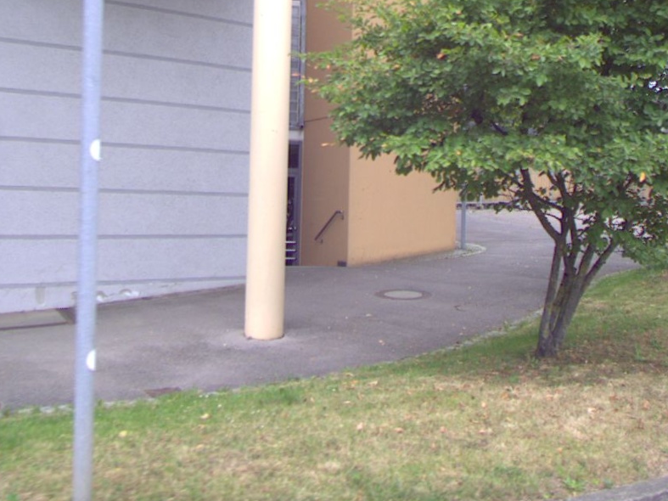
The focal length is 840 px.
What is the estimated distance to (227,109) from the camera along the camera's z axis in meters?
11.8

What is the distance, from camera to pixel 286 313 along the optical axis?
9596 millimetres

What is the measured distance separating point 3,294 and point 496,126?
22.3ft

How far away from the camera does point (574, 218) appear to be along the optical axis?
6.47 meters

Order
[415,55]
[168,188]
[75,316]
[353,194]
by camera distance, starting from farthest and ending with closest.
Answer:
[353,194] → [168,188] → [75,316] → [415,55]

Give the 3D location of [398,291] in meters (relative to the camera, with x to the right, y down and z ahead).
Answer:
(0.82, 0.50, 11.04)

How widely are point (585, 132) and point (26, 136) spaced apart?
7111mm

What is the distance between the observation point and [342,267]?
13433mm

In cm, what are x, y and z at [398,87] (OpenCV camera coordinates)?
(45, -111, 591)

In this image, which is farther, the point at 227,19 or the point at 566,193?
the point at 227,19

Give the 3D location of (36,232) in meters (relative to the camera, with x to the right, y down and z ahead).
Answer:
(-3.68, -0.21, 10.29)

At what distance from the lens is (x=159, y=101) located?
11159 mm

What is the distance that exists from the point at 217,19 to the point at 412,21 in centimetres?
631

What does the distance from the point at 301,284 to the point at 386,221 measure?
347cm

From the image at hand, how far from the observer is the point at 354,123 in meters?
6.06

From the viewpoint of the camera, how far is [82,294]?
10.7 metres

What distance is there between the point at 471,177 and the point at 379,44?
3.95 ft

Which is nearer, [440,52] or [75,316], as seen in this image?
[440,52]

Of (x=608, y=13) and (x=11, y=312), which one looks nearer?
(x=608, y=13)

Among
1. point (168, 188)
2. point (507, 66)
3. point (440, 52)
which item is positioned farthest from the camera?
point (168, 188)

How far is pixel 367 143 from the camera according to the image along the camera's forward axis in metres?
6.07

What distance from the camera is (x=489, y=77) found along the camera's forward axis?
19.1 ft

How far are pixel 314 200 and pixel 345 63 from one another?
9050 millimetres
